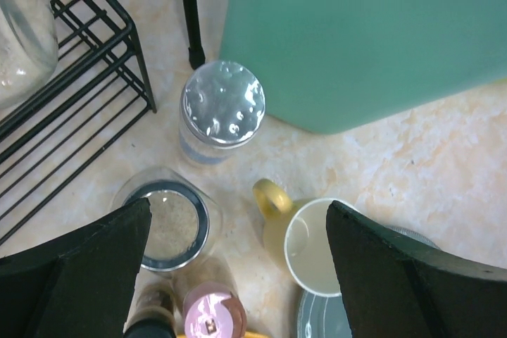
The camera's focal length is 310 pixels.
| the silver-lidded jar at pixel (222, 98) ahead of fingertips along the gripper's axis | 3.2 inches |
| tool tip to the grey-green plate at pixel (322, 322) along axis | 0.2 inches |
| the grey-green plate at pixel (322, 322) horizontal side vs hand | Right |
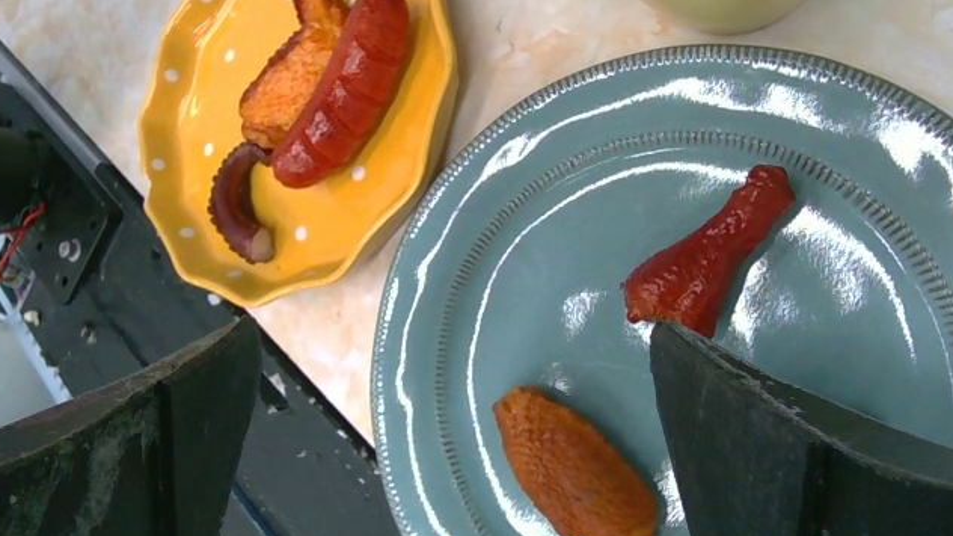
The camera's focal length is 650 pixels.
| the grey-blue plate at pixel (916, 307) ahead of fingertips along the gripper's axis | 0.9 inches |
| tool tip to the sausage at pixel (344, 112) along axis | 5.3 inches |
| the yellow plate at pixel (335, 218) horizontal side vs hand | Left |
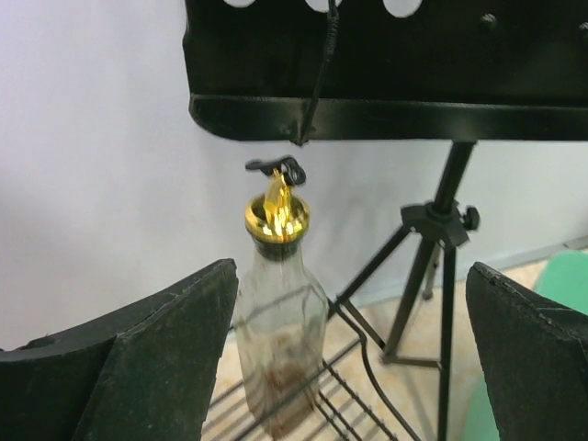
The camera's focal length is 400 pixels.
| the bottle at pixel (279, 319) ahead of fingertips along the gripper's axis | 1.4 inches |
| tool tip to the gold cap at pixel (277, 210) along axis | 2.3 inches |
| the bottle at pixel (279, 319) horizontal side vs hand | Left |
